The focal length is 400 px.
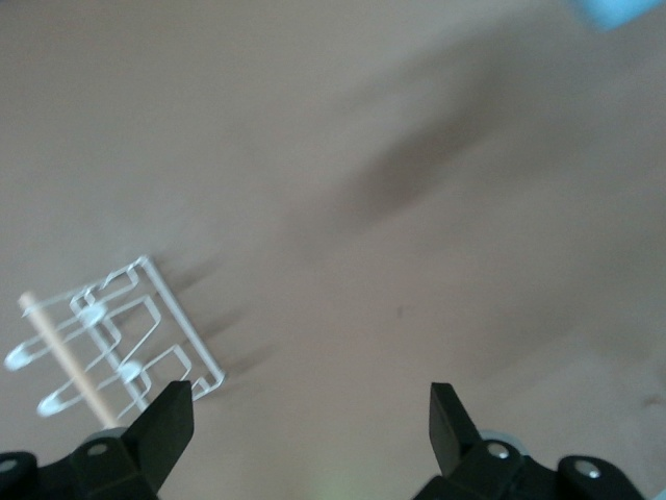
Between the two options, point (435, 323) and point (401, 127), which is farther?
point (435, 323)

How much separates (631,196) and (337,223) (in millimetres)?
465

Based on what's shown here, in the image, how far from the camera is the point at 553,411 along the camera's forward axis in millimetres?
672

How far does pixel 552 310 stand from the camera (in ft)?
2.128

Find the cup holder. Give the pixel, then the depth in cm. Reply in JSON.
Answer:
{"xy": [109, 349], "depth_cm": 62.5}

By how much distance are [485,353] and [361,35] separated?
52.6cm

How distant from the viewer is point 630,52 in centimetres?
60.3

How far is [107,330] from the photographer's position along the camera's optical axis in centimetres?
62.3

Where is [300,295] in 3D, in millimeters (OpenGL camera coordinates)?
(-56, -63, -630)

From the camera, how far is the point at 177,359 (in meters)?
0.635

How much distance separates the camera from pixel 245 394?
2.123 feet

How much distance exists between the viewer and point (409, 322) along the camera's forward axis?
0.642m

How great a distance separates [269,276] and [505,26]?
1.683 ft

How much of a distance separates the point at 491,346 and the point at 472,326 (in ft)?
0.154

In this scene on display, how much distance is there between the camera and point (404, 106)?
1.966 feet

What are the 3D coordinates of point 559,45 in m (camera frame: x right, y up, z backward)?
(0.333, 0.312, -0.597)

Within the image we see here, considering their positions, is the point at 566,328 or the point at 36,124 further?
the point at 566,328

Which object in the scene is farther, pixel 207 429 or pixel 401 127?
pixel 207 429
